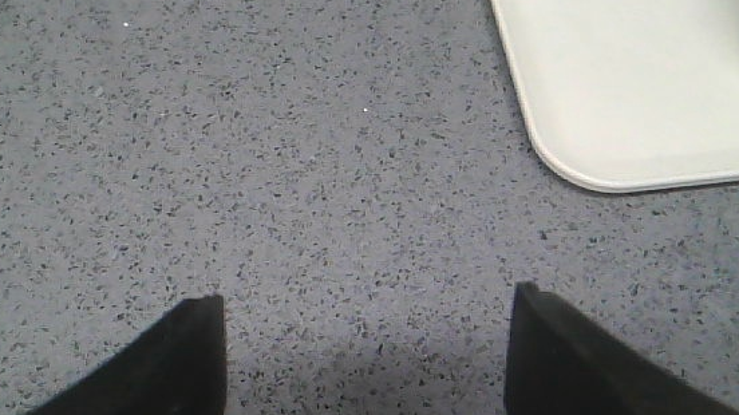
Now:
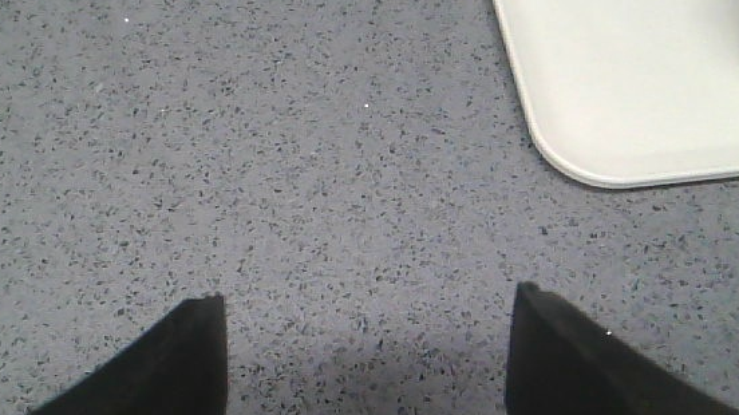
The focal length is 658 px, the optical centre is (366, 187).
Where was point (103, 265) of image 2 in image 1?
[103, 270]
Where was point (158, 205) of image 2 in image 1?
[158, 209]
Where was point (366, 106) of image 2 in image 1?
[365, 110]
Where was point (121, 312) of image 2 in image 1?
[120, 317]
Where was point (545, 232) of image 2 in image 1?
[545, 236]
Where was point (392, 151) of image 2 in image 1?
[392, 156]
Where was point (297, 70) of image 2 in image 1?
[297, 74]
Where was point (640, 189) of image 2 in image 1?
[639, 193]
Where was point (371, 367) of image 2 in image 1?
[370, 372]
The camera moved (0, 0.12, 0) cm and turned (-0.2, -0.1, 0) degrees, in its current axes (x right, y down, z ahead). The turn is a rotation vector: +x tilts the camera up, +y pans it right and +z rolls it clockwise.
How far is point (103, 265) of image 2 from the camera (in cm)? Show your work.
In image 1: (103, 270)
Lens distortion: small
Corrected for the turn = (103, 270) rotated by (0.2, 0.1, 0) degrees = (104, 268)
Parallax in y = 268 − 265 = 3 px, too small to triangulate
Depth by eye ≈ 27.0 cm
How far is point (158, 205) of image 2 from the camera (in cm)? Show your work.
In image 1: (158, 209)
Lens distortion: small
Corrected for the turn = (158, 209) rotated by (0.2, 0.1, 0) degrees = (159, 207)
Parallax in y = 207 − 205 = 2 px, too small to triangulate
Depth by eye ≈ 28.4 cm
